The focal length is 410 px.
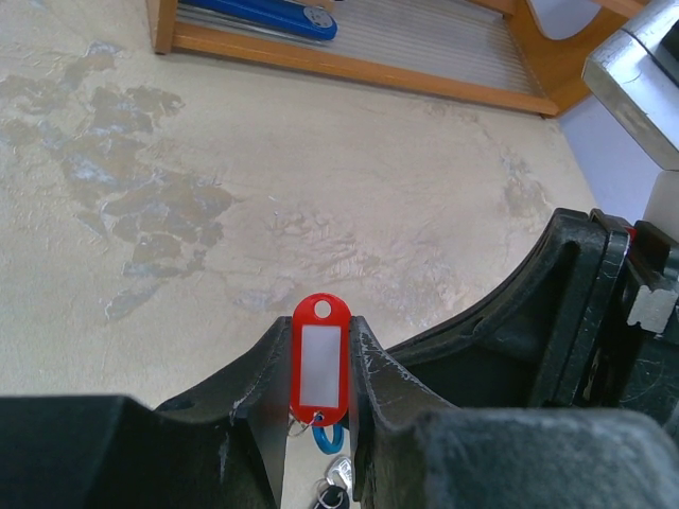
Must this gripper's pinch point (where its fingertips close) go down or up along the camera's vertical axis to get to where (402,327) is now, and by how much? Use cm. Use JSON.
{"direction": "down", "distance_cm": 3.1}

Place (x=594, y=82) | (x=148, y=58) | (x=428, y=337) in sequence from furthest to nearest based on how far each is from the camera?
(x=148, y=58)
(x=428, y=337)
(x=594, y=82)

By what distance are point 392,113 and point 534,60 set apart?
0.931 feet

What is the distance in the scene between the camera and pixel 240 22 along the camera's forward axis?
1.148ft

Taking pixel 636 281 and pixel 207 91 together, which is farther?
pixel 207 91

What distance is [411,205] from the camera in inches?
15.11

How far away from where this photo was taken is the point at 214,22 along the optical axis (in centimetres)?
33.6

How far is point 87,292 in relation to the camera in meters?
0.238

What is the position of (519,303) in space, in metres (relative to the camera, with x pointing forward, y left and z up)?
(0.115, -0.049, -0.013)

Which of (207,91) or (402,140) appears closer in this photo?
(207,91)

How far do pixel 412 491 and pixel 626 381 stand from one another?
86mm

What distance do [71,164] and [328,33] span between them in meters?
0.250

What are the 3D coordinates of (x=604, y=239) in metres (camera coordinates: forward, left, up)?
(0.102, -0.065, 0.005)

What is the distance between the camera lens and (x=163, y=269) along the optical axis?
26.2 cm

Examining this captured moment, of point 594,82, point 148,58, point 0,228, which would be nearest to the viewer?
point 594,82

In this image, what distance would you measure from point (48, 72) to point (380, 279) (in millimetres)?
274

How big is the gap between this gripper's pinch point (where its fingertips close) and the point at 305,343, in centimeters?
0.9

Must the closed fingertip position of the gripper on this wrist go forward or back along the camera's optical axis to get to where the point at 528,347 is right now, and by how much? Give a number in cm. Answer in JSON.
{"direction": "back", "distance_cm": 2.9}

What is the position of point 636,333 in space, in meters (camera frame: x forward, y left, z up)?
(0.095, -0.068, -0.018)

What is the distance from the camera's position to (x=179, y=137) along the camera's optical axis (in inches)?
11.73

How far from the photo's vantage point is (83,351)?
227 mm

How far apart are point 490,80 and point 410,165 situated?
0.712 feet

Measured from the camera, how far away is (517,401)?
130mm

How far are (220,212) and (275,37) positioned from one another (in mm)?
180

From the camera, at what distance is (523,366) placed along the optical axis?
0.414 feet

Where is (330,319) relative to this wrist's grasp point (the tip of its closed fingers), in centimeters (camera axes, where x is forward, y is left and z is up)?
(0.1, -0.3, 0.3)
